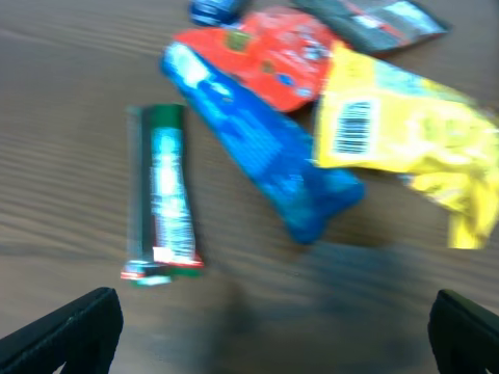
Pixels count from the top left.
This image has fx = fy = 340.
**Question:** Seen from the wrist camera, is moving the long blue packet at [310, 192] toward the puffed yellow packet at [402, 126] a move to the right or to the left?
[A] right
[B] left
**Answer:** [A] right

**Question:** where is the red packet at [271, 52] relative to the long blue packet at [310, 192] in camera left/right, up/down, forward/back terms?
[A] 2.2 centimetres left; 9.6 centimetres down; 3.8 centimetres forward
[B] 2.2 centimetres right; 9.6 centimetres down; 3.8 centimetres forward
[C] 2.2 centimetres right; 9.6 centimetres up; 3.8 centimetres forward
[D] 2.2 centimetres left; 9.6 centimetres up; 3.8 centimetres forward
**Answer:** [D] 2.2 centimetres left; 9.6 centimetres up; 3.8 centimetres forward

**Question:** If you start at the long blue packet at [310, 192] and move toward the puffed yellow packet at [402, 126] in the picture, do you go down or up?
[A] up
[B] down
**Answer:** [A] up

